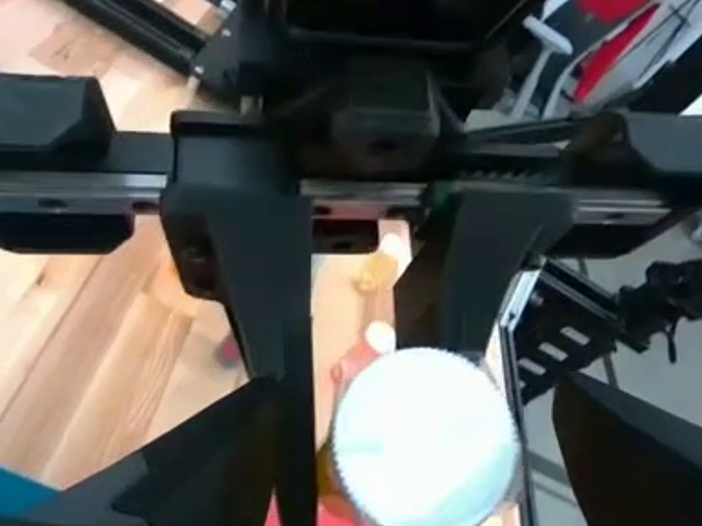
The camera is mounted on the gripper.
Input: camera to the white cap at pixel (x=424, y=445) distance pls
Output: ~8.1 cm
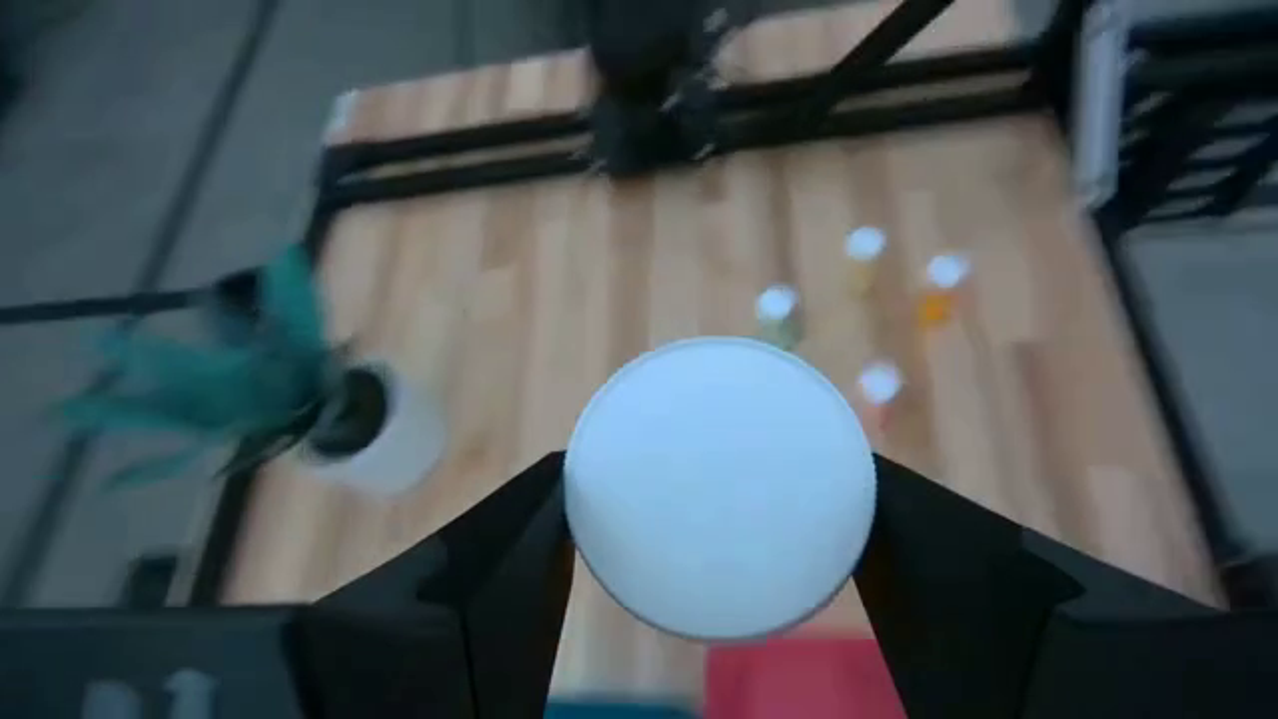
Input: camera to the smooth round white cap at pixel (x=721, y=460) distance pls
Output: ~9.2 cm
